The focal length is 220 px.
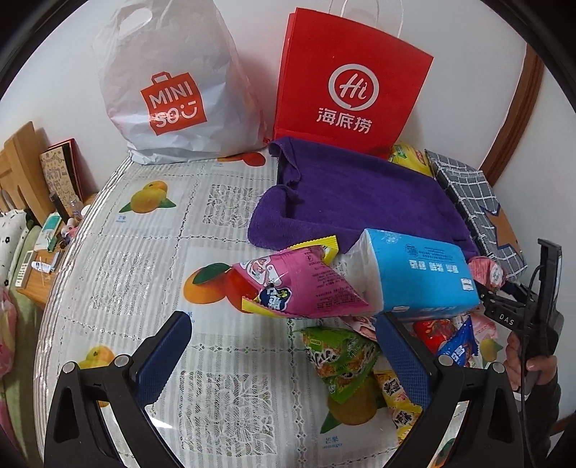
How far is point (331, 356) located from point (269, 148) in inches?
12.81

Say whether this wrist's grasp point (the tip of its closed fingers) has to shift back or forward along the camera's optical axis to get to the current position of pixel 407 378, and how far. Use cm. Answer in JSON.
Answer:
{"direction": "back", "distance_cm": 6.2}

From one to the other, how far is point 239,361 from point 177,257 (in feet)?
0.412

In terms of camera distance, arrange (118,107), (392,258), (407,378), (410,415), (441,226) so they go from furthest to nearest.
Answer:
(441,226) > (118,107) > (392,258) > (410,415) > (407,378)

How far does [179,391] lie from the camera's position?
14.2cm

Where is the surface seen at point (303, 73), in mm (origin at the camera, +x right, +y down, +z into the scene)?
(29, -266, 253)

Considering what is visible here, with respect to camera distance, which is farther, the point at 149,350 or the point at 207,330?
the point at 207,330

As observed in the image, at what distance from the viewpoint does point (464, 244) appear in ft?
0.915

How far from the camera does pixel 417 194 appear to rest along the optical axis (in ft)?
1.213

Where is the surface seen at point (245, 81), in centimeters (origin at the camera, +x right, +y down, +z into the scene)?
(-6.0, -26.1, 26.6)

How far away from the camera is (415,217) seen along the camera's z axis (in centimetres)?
32.6

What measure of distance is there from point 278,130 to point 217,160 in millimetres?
115

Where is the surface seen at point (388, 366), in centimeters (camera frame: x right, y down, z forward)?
(10.4, 11.5, 18.0)

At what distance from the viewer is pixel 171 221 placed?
9.69 inches

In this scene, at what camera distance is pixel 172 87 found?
0.696ft

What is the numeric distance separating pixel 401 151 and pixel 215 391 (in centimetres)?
50.5

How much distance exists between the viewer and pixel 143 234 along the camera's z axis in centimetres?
22.8

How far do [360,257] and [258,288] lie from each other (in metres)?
0.108

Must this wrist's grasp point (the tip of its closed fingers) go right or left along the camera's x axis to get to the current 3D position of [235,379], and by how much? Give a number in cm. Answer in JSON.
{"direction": "left", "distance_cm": 4.0}

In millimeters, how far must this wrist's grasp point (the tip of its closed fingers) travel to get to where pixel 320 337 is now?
48

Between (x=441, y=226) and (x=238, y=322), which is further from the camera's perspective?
(x=441, y=226)

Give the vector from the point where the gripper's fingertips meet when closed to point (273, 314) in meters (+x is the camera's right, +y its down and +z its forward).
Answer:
(-0.008, 0.017, 0.040)

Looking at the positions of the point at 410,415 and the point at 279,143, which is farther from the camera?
the point at 279,143

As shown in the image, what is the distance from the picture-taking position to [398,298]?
16.6 centimetres

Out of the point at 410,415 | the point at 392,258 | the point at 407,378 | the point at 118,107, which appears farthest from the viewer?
the point at 118,107

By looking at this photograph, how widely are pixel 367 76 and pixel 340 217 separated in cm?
23.6

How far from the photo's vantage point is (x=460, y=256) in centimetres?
20.9
